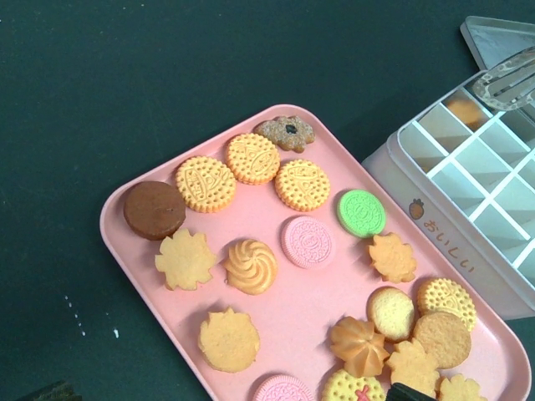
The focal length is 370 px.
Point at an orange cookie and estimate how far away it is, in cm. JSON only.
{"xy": [390, 252], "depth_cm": 29.5}
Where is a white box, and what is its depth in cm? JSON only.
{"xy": [489, 177], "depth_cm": 32.4}
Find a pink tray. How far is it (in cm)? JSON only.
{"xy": [309, 298], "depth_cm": 27.5}
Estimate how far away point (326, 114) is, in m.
0.363
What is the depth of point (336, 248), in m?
0.298
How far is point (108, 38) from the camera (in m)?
0.343
